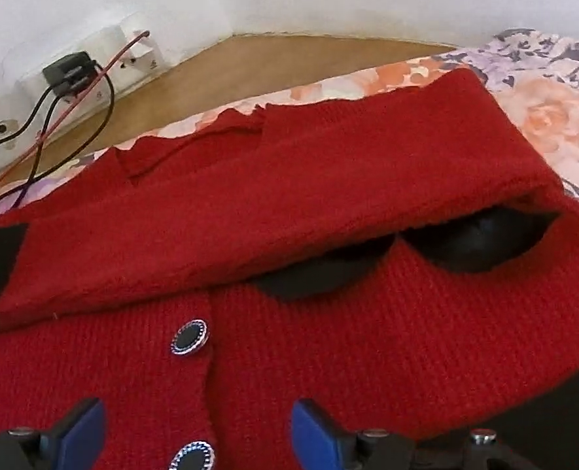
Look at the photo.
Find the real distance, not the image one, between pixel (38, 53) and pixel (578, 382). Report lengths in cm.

61.7

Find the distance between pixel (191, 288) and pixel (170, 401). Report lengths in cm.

7.1

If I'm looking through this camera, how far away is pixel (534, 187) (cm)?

24.8

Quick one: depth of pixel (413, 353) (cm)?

20.3

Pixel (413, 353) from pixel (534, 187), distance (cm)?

12.3

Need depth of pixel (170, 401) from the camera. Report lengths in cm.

20.7

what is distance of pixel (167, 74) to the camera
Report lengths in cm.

64.8

